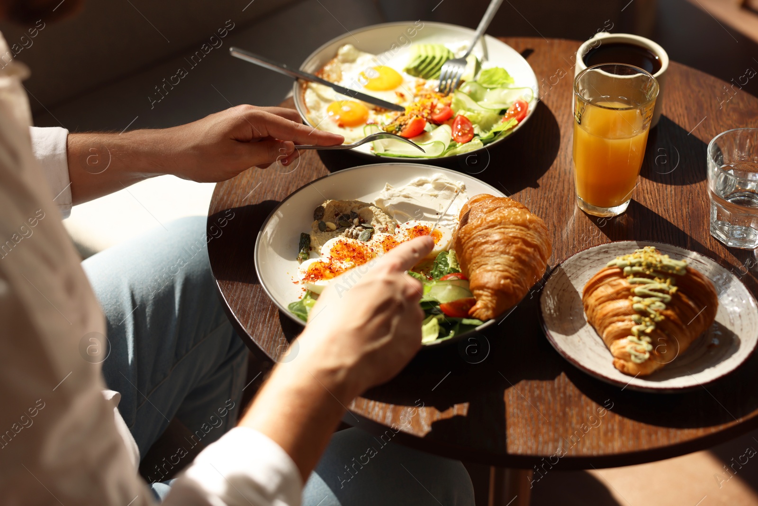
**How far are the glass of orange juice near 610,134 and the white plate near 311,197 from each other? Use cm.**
Roughly 27.8 cm.

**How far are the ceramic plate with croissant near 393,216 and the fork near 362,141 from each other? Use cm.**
Roughly 8.9 cm.

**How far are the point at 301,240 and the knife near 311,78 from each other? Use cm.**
Roughly 26.3 cm.

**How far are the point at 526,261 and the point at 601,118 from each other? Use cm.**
Roughly 15.4 cm.

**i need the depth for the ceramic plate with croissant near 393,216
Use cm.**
Roughly 71.6 cm.

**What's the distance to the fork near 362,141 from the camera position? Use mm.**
Roughly 752 mm.

